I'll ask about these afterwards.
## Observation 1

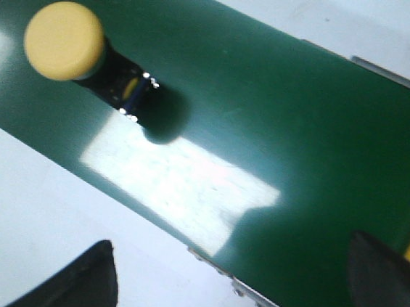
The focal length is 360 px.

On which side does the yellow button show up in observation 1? left
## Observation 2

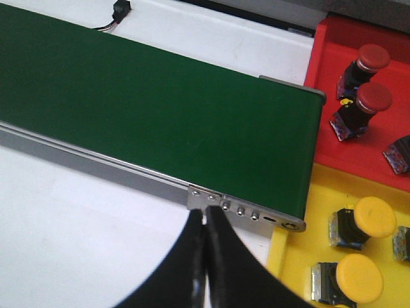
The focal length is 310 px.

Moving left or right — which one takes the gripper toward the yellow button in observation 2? right
